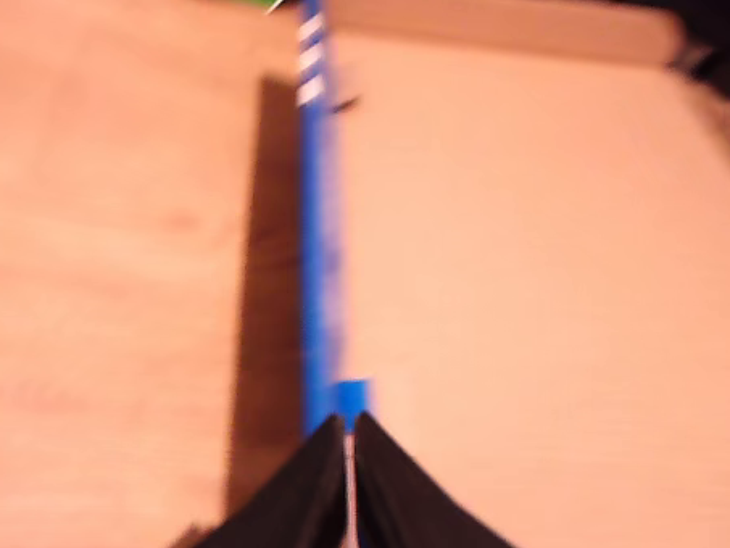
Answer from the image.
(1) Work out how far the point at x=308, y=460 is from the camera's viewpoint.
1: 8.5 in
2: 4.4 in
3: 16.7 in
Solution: 2: 4.4 in
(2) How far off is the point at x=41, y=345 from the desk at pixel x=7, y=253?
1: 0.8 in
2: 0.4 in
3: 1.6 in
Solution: 3: 1.6 in
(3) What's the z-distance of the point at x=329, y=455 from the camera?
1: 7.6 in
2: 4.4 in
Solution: 2: 4.4 in
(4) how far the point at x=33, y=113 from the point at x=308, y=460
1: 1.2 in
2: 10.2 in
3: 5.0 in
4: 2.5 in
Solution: 2: 10.2 in
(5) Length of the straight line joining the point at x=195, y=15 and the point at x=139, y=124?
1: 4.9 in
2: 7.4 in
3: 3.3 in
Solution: 1: 4.9 in
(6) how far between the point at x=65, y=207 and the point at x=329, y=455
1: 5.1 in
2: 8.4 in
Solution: 2: 8.4 in
